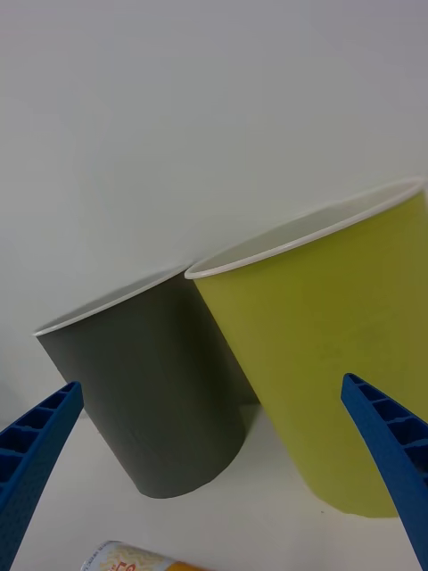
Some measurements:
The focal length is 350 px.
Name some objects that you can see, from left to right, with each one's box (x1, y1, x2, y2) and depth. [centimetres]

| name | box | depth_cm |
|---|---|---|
| dark gray paper cup | [35, 269, 244, 498] | 35.5 |
| yellow-green paper cup | [185, 179, 428, 517] | 21.9 |

